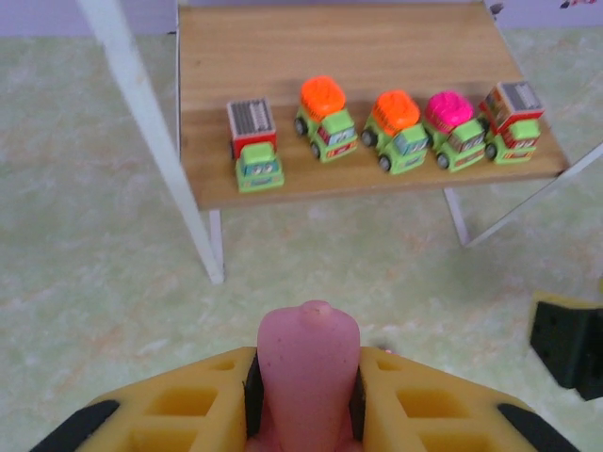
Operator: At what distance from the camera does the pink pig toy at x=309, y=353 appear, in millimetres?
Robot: 80 mm.
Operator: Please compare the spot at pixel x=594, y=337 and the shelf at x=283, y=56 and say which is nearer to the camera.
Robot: The spot at pixel x=594, y=337.
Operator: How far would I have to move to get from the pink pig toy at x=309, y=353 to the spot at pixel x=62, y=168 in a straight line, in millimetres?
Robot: 450 mm.
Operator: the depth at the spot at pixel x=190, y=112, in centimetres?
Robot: 27.2 cm.
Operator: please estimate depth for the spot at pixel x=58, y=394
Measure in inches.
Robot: 12.9 in.
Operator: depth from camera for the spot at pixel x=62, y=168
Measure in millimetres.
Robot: 422 mm.
